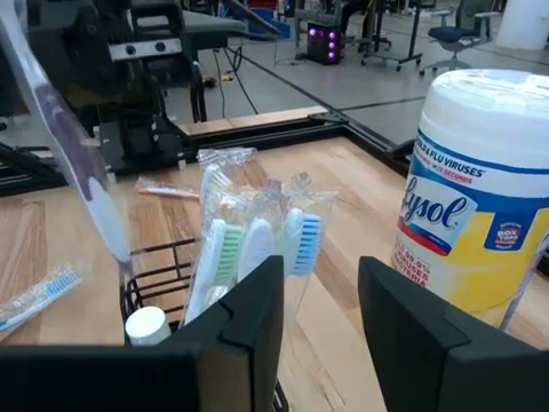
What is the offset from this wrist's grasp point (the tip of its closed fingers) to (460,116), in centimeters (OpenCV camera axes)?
(9.8, -7.3, 11.0)

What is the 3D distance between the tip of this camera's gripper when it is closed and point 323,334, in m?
0.245

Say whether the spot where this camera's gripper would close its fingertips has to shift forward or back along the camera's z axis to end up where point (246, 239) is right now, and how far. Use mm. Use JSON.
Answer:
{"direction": "forward", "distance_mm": 40}

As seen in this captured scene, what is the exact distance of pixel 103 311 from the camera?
1.170 feet

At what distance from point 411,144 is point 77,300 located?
1.647 feet

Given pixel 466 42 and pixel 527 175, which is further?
pixel 466 42

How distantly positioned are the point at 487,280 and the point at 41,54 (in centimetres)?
31.4

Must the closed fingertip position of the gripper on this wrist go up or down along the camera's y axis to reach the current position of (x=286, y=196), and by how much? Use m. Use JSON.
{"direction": "up", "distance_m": 0.023}

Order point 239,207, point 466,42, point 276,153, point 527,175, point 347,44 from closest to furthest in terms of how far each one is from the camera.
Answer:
1. point 239,207
2. point 527,175
3. point 276,153
4. point 466,42
5. point 347,44

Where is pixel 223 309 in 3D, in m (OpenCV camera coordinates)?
(-0.010, 0.020, 0.072)

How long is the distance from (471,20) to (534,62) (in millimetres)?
1453

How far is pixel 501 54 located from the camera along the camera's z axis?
195.12 inches

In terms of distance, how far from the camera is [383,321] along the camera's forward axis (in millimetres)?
82

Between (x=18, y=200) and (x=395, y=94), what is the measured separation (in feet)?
12.743

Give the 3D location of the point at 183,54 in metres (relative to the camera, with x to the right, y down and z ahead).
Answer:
(-0.068, -0.114, 0.281)

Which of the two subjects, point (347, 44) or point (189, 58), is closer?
point (189, 58)

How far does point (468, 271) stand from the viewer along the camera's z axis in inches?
10.02

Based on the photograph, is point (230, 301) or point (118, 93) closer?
point (230, 301)

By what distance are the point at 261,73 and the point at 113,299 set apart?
4.424 meters

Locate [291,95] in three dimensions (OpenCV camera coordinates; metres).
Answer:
(0.171, -1.119, 3.770)

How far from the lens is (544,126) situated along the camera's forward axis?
197 millimetres

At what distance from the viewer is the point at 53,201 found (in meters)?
0.522

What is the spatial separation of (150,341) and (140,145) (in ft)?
1.392

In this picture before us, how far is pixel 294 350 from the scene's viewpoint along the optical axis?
319 millimetres

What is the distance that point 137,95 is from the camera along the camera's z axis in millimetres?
524

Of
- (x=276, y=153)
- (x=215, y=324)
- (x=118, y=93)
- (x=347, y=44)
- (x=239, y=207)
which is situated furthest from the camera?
(x=347, y=44)

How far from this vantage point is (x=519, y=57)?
475.8 cm
